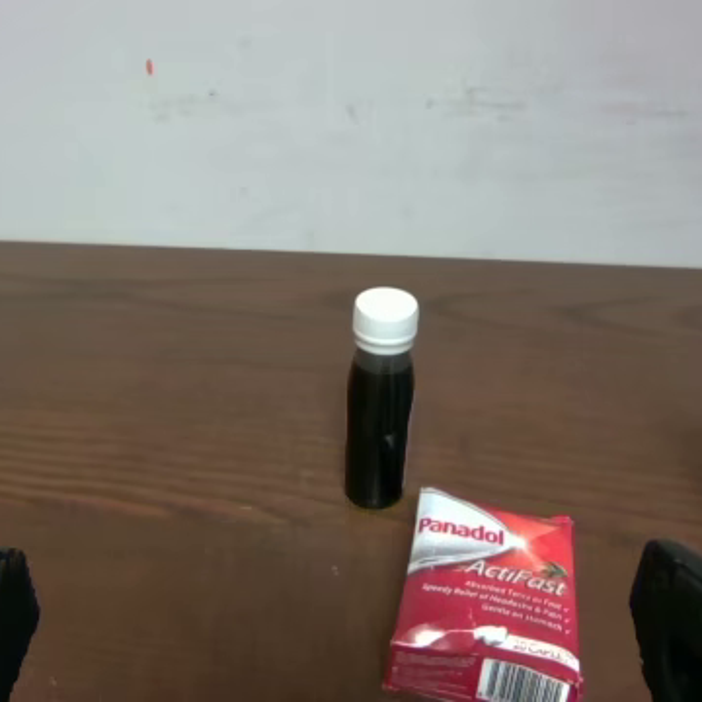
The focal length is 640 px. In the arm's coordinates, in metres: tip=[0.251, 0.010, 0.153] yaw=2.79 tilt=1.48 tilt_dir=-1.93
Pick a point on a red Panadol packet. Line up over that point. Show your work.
Red Panadol packet: at (484, 640)
Going straight down, the gripper lands: below the image
Offset right in the image ≈ 0.066 m
Offset up in the image ≈ 0.079 m
Image right, in the arm's axes = (cos(yaw), sin(yaw)) = (cos(2.79), sin(2.79)) = (-0.939, 0.344)
Image up, in the arm's axes = (-sin(yaw), cos(yaw)) = (-0.344, -0.939)
Move = offset right * image right + offset up * image up = 0.066 * (-0.939, 0.344) + 0.079 * (-0.344, -0.939) = (-0.089, -0.051) m
New position = tip + move = (0.251, 0.010) + (-0.089, -0.051) = (0.162, -0.041) m
Length of the move = sqrt((-0.089)^2 + (-0.051)^2) = 0.103 m
Lined up already (within 0.02 m)? 0.103 >= 0.02, so no
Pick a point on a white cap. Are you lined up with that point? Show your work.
White cap: at (385, 309)
Going straight down, the gripper lands: below the image
Offset right in the image ≈ 0.032 m
Offset up in the image ≈ 0.192 m
Image right, in the arm's axes = (cos(yaw), sin(yaw)) = (cos(2.79), sin(2.79)) = (-0.939, 0.344)
Image up, in the arm's axes = (-sin(yaw), cos(yaw)) = (-0.344, -0.939)
Move = offset right * image right + offset up * image up = 0.032 * (-0.939, 0.344) + 0.192 * (-0.344, -0.939) = (-0.096, -0.169) m
New position = tip + move = (0.251, 0.010) + (-0.096, -0.169) = (0.155, -0.159) m
Length of the move = sqrt((-0.096)^2 + (-0.169)^2) = 0.194 m
Lined up (within 0.02 m)? 0.194 >= 0.02, so no
